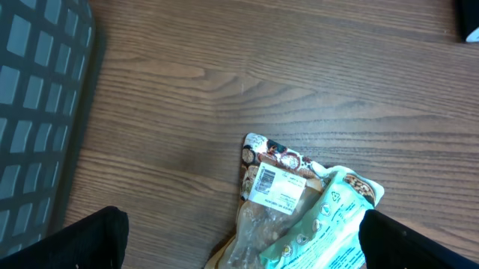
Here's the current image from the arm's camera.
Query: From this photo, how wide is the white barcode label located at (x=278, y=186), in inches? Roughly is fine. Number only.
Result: 2
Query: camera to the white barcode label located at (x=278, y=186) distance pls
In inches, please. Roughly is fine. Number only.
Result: 9
